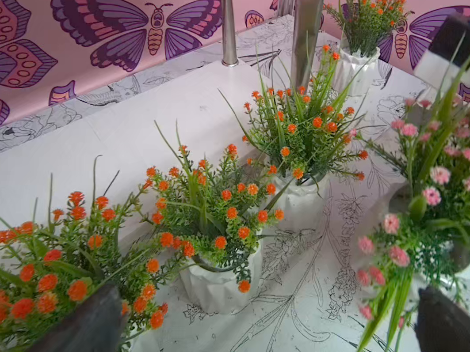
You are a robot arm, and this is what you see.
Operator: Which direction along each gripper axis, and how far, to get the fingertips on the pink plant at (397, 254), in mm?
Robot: Move the gripper 72 millimetres to the right, 45 millimetres down and 58 millimetres forward.
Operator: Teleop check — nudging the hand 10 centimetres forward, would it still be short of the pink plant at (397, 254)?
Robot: No
